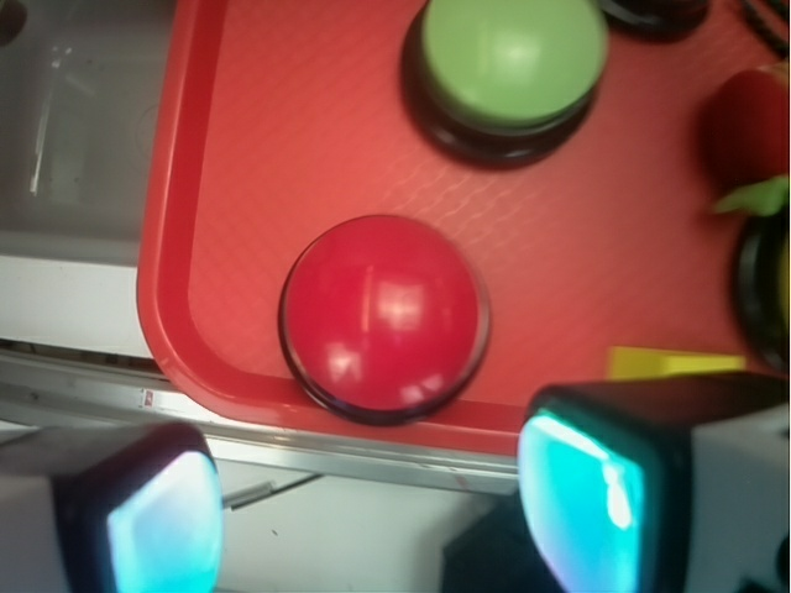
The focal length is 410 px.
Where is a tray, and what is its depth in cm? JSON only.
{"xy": [247, 185], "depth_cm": 18.2}
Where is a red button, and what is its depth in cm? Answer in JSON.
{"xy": [382, 315], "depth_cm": 14.1}
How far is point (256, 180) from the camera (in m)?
0.182
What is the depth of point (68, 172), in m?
0.190
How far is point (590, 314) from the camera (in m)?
0.178
